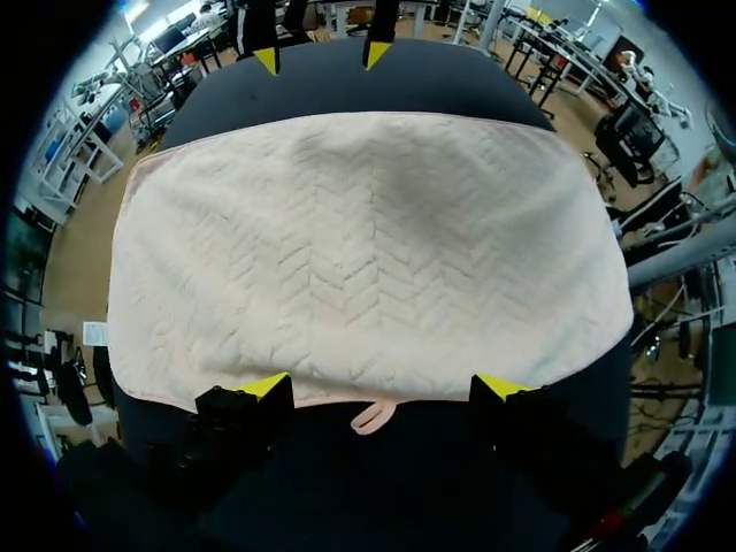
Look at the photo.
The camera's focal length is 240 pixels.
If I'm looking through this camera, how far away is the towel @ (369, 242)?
18.9 cm
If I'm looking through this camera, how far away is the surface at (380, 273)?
18.4 cm
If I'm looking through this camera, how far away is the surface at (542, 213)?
21.2 cm
